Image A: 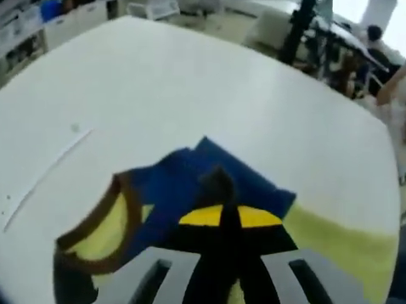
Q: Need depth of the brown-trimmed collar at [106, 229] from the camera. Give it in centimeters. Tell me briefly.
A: About 17.4cm.
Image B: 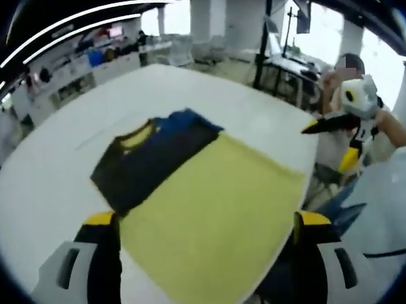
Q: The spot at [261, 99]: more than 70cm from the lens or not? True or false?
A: False
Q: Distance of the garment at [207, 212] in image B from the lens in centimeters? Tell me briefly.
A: Looks like 24.9cm.
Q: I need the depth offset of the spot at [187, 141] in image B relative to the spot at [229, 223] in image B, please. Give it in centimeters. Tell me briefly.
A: 13.3cm more distance.
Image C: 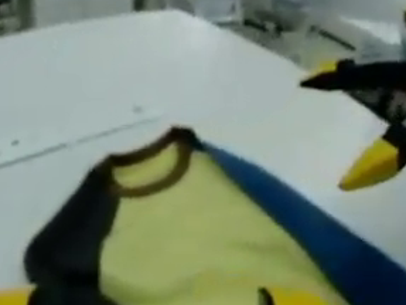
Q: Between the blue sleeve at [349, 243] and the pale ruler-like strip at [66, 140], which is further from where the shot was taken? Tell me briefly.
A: the pale ruler-like strip
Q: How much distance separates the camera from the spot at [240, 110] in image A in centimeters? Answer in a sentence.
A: It's 30.3cm away.
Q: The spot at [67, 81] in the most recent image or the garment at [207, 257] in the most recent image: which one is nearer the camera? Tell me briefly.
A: The garment at [207, 257] in the most recent image.
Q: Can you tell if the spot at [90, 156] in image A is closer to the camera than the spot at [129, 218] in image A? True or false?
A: False
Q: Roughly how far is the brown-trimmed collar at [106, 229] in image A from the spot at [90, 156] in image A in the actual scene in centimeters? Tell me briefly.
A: 11.1cm or so.
